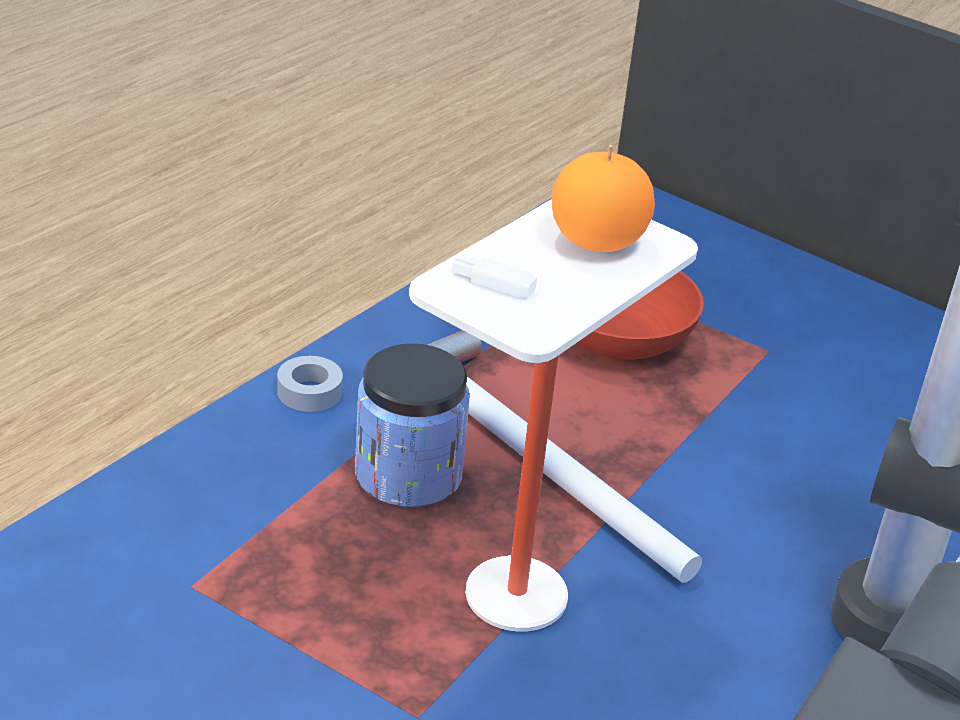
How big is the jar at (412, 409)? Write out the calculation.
Actual size ≈ 13.0 cm
Endpoints: (407, 506), (416, 344)
Size in the image = sqrt((416 - 407)^2 + (506 - 344)^2) = 162 px
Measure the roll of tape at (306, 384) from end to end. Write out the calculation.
Actual size ≈ 5.5 cm
Endpoints: (277, 384), (341, 384)
Size in the image = 341 - 277 = 64 px
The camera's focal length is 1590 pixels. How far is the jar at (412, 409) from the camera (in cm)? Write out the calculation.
Depth = focal length * actual size / size in the image = 1590 * 13.0 / 162 = 127.6 cm
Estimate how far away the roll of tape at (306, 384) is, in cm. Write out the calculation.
Depth = focal length * actual size / size in the image = 1590 * 5.5 / 64 = 136.6 cm
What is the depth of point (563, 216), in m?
1.023
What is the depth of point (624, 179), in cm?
101.2
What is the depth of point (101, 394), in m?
2.758
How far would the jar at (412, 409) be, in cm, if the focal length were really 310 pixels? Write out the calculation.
Depth = focal length * actual size / size in the image = 310 * 13.0 / 162 = 24.9 cm
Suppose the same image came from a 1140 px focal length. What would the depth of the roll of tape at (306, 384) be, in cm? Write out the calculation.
Depth = focal length * actual size / size in the image = 1140 * 5.5 / 64 = 98.0 cm
